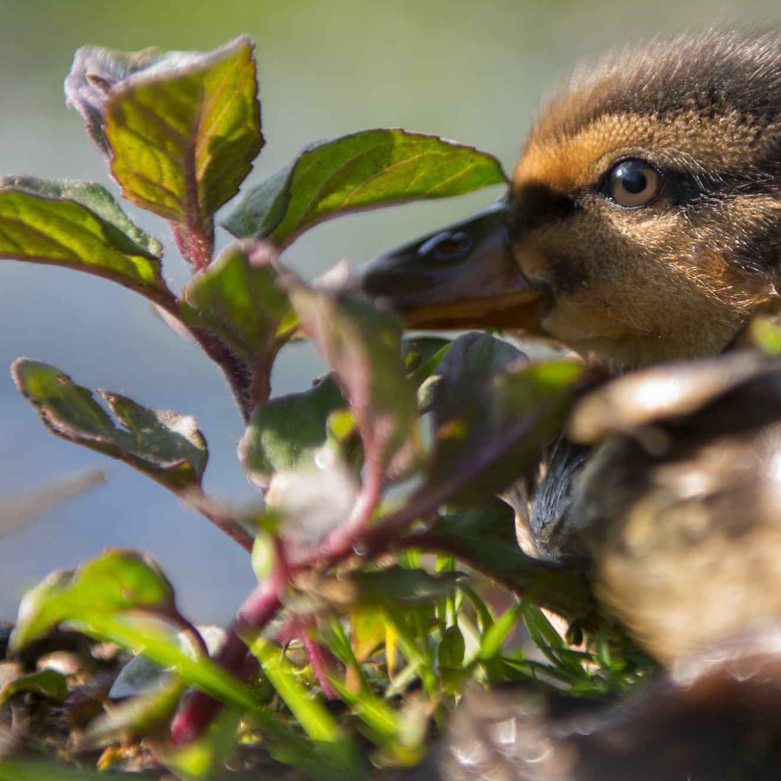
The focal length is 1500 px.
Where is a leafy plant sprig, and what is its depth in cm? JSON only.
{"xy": [301, 450], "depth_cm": 12.1}
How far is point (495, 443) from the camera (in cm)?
11.1
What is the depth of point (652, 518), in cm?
11.2
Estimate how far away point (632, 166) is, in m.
0.18
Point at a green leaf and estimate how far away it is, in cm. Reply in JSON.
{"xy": [17, 231], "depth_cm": 12.7}
